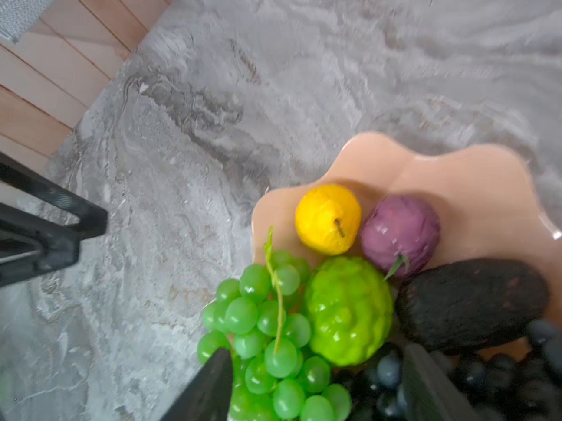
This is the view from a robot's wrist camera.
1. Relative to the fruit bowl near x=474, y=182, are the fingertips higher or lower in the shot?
Lower
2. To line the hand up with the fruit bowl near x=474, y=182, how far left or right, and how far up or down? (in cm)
Right by 11.7cm / up by 0.1cm
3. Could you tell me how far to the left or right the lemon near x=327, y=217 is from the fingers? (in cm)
Right by 1.0cm
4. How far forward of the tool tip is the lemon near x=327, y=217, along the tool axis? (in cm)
Approx. 11.0cm
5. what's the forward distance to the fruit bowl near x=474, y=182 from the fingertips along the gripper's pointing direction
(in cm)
Approx. 12.9cm
